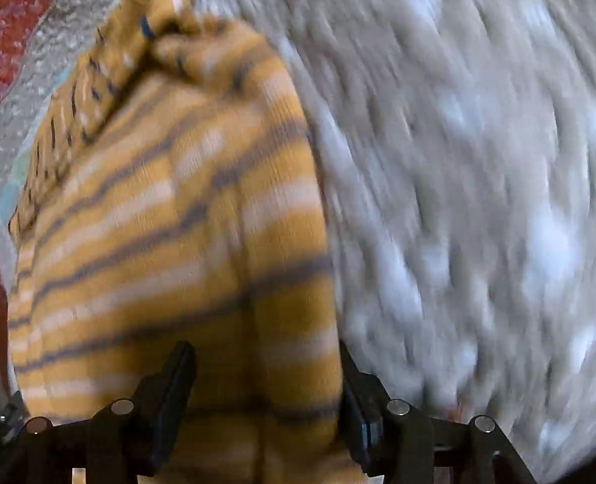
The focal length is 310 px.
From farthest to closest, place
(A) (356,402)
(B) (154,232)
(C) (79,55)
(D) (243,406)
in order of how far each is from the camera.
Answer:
1. (C) (79,55)
2. (B) (154,232)
3. (D) (243,406)
4. (A) (356,402)

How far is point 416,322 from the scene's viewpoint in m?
0.09

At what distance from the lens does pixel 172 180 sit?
5.04 inches

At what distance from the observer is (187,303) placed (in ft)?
0.37

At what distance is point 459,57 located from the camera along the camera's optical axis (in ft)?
0.26

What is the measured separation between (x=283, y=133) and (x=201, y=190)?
0.04 meters

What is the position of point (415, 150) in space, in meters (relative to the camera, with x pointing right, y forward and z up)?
(0.040, 0.096, 0.031)

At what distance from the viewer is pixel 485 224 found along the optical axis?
85mm

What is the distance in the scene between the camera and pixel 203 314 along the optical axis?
11.1 centimetres

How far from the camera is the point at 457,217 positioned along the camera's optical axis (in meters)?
0.09

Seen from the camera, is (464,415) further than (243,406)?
No

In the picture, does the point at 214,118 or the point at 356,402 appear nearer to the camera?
the point at 356,402

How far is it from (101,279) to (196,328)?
7.3 cm

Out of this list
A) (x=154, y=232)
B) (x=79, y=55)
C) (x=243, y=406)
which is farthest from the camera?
(x=79, y=55)

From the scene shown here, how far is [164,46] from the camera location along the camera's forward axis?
5.35 inches

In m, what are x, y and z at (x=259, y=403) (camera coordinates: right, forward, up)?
(-0.013, 0.101, -0.060)

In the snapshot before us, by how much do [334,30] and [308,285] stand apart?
0.10 meters

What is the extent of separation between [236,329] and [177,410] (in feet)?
0.12

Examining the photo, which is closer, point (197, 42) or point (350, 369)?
point (350, 369)

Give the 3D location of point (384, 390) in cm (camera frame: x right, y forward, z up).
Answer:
(2.7, 8.1, -4.3)

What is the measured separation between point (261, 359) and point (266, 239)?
4.1 centimetres

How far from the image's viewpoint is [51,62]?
0.29m

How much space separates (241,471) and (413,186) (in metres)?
0.13
